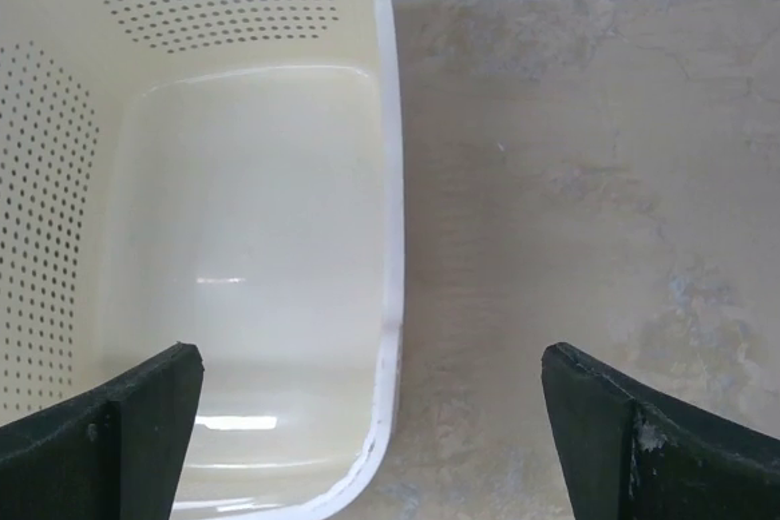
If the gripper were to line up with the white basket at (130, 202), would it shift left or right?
Left.
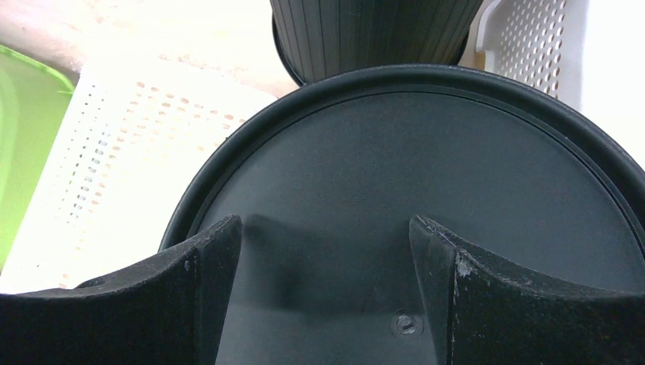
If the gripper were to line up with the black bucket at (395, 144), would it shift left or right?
Right.
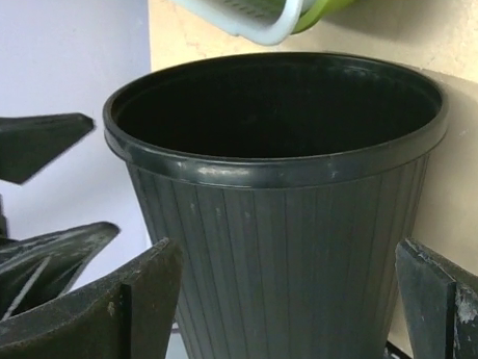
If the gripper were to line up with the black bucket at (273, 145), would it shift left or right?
Left.
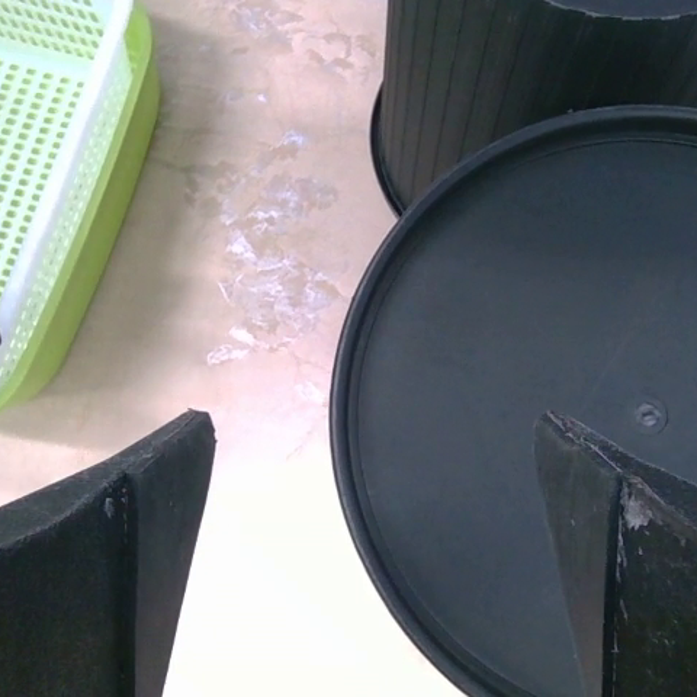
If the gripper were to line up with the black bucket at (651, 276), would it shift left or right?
Right.
